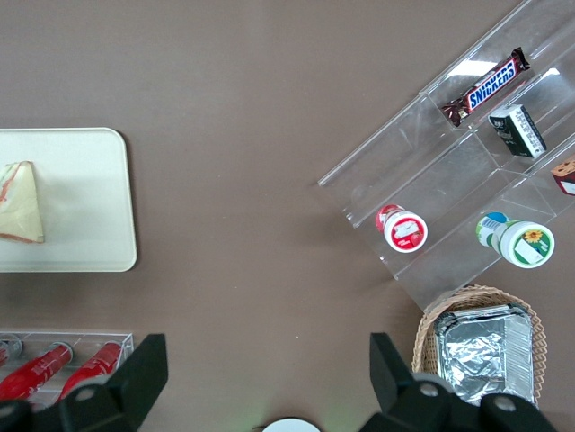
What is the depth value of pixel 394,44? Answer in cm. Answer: Pixel 394,44 has a depth from the camera of 56.2 centimeters.
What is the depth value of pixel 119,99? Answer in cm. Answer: Pixel 119,99 has a depth from the camera of 59.5 centimeters.
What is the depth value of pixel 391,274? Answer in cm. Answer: Pixel 391,274 has a depth from the camera of 64.4 centimeters.
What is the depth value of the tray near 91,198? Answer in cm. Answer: The tray near 91,198 has a depth from the camera of 63.0 centimeters.
